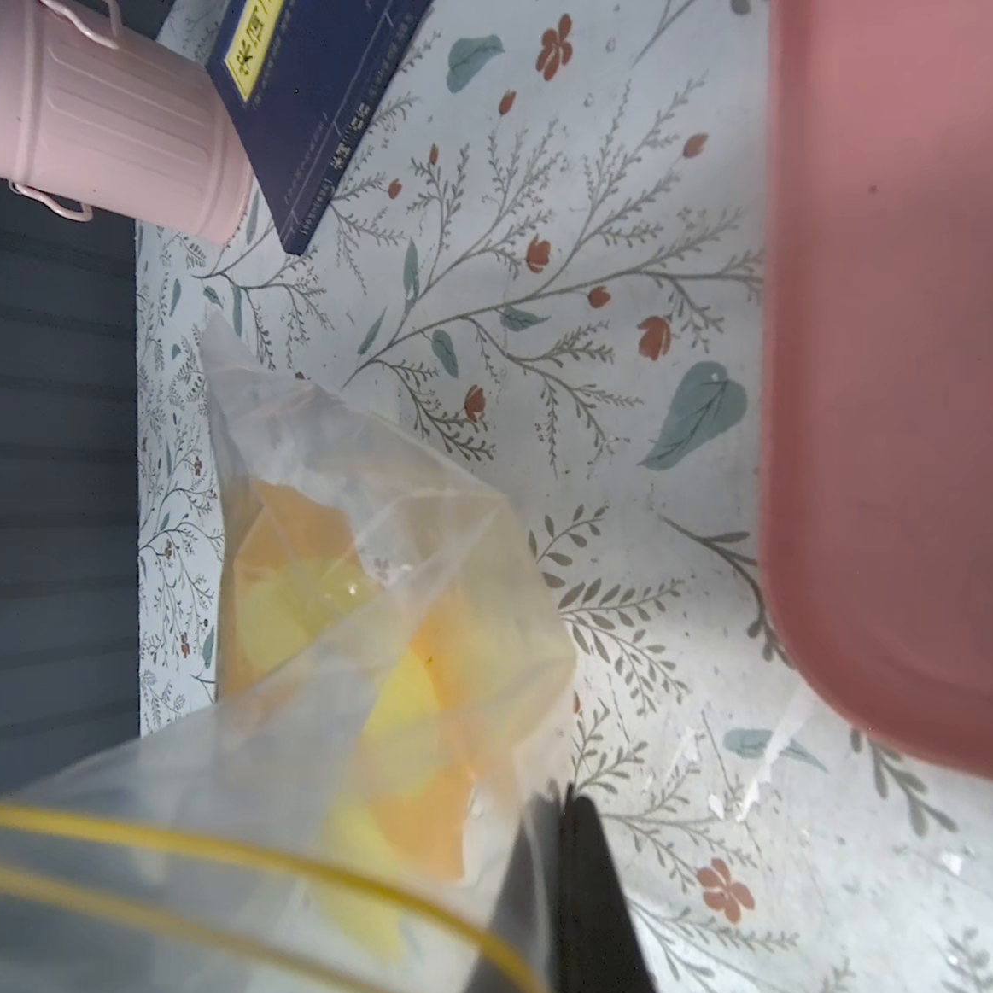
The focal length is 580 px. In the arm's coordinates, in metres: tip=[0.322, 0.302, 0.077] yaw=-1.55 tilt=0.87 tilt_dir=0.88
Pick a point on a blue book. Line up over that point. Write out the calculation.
Blue book: pixel (306, 58)
Where the gripper would land: (739, 737)
Gap right in the image ≈ -0.193 m
Gap up in the image ≈ 0.249 m
Image right, in the arm's axes = (cos(yaw), sin(yaw)) = (cos(-1.55), sin(-1.55)) = (0.021, -1.000)
Image up, in the arm's axes = (-sin(yaw), cos(yaw)) = (1.000, 0.021)
Move = gap right * image right + gap up * image up = -0.193 * (0.021, -1.000) + 0.249 * (1.000, 0.021) = (0.245, 0.198) m
Target = tip + move = (0.322, 0.302) + (0.245, 0.198) = (0.567, 0.500) m
Length of the move = sqrt(0.245^2 + 0.198^2) = 0.315 m
Already lined up (within 0.02 m)? 0.315 >= 0.02, so no
